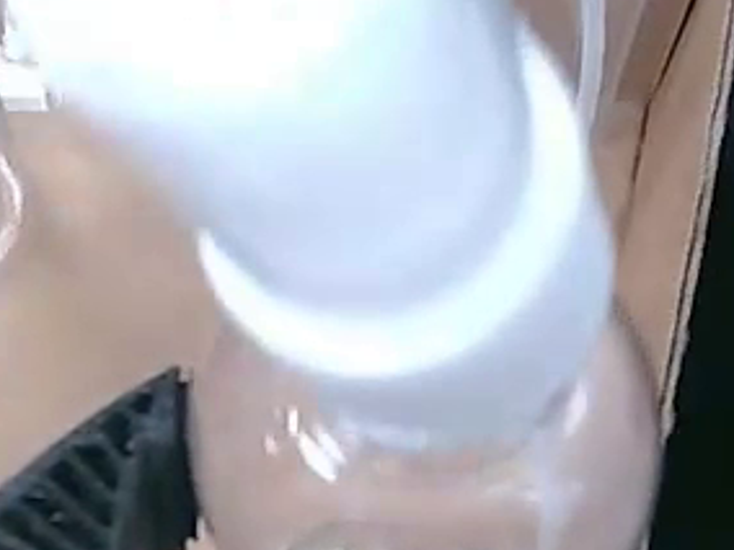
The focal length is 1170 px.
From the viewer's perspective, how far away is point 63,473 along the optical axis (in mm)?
108

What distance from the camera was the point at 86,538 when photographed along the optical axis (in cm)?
10.1

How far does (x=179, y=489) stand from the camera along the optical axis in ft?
0.37

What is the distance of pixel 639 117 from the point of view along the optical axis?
0.22 m

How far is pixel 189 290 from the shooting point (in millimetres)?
199

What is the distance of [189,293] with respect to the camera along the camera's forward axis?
19.9 centimetres

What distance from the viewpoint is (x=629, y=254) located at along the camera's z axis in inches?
7.81

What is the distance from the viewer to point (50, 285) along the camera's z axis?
0.20 meters

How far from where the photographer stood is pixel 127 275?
7.90 inches
